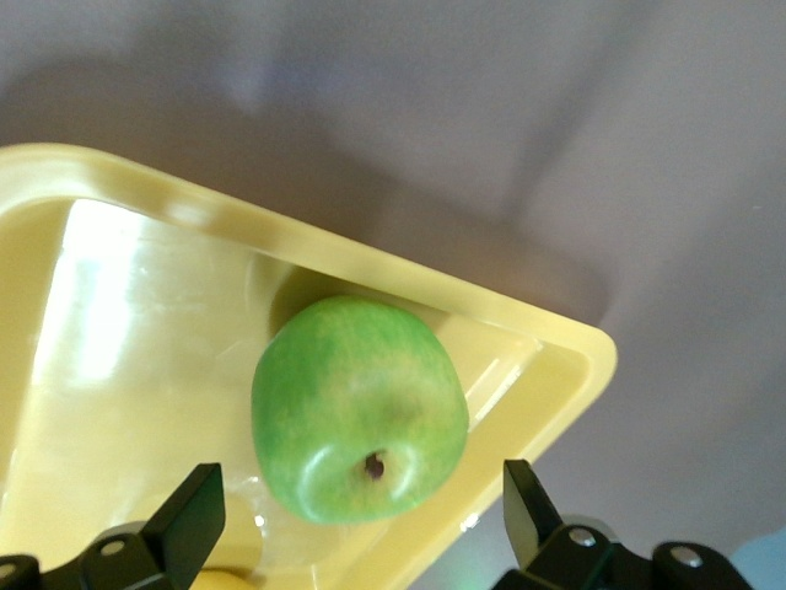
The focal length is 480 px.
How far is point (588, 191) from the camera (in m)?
0.202
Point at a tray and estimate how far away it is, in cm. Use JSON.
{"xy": [149, 283], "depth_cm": 17.1}
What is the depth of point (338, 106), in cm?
15.5
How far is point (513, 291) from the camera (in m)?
0.227
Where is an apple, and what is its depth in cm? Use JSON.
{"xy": [361, 420], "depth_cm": 15.3}
